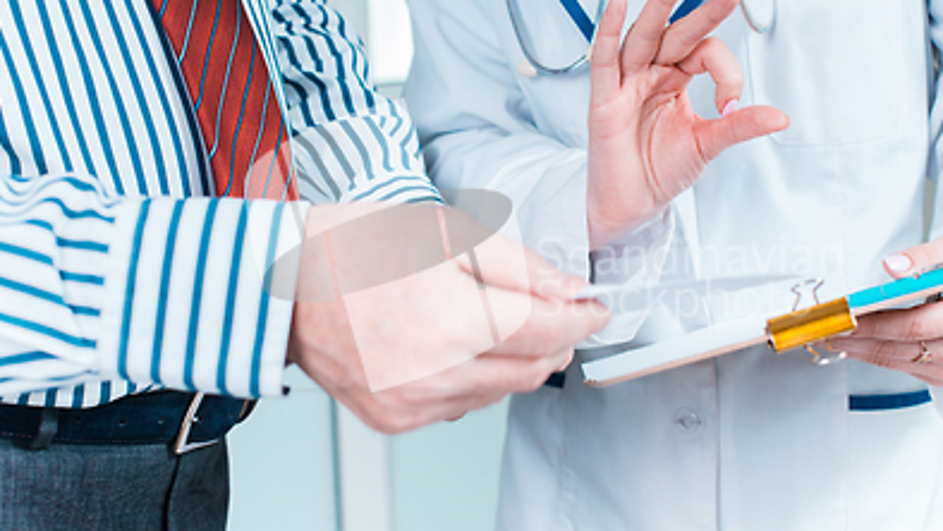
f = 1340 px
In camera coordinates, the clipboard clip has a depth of 76.6 cm.
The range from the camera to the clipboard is 76.4 cm.
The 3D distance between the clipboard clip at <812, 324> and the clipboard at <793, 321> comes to 1.2 cm.
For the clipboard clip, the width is 4.9 cm.
